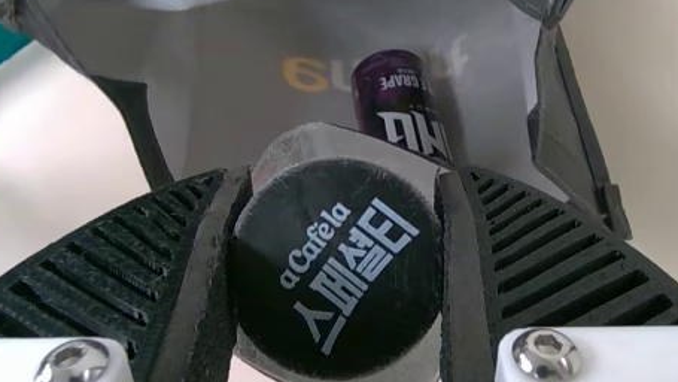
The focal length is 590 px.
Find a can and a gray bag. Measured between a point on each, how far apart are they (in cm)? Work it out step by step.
Can: pixel (395, 112), depth ~ 36.8 cm
Gray bag: pixel (221, 42), depth ~ 42.4 cm
Difference in the image plane ~ 13.6 cm
Depth difference = 42.4 - 36.8 = 5.6 cm
Straight-line distance = sqrt(difference in the image plane**2 + depth difference**2) = sqrt(13.6**2 + 5.6**2) = 14.7 cm
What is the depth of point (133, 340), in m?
0.073
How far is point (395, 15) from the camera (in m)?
0.496
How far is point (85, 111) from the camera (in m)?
0.518
